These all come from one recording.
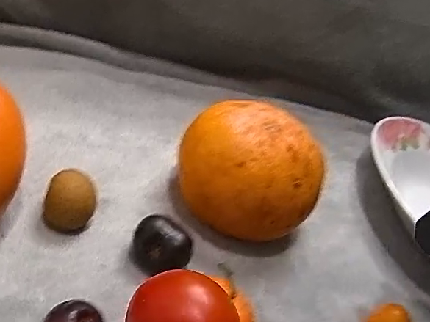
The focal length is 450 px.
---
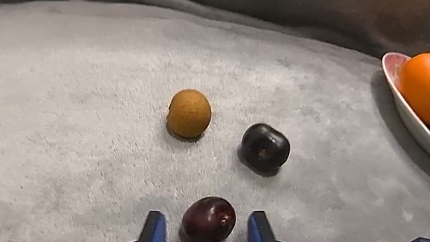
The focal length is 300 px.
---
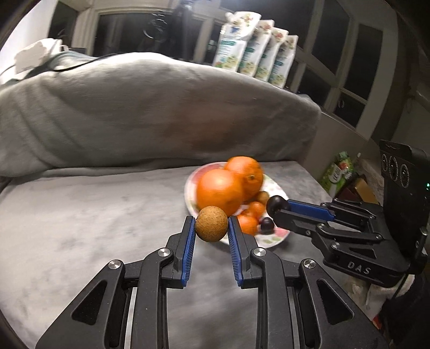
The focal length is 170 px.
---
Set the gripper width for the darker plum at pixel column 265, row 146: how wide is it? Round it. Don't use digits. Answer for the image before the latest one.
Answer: three centimetres
